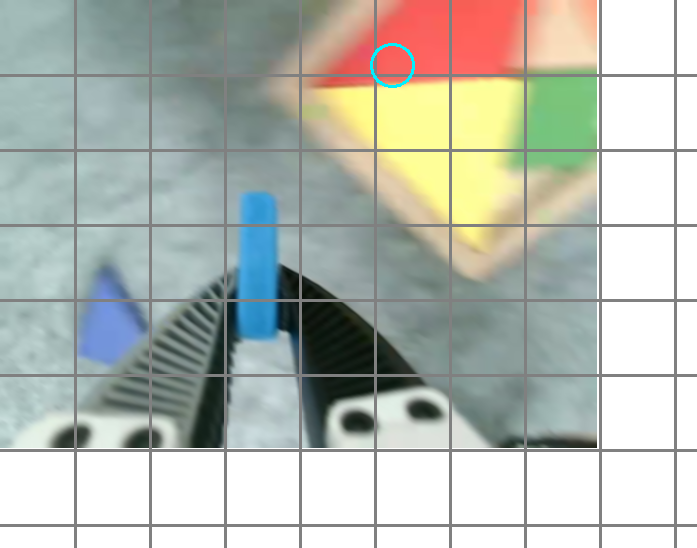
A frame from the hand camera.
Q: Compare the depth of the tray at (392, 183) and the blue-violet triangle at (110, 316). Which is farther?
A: blue-violet triangle
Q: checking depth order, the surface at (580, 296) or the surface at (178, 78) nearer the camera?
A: surface at (178, 78)
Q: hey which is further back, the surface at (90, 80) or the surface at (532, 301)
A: surface at (532, 301)
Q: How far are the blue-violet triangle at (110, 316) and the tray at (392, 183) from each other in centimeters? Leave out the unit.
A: 14.9
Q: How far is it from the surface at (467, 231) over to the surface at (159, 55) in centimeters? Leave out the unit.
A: 13.6
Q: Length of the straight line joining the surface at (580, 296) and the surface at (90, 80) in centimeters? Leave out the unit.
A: 22.6
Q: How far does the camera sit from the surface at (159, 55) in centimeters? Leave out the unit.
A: 15.6
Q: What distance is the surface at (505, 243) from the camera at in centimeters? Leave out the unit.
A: 17.5
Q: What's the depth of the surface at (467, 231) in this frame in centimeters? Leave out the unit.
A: 17.1
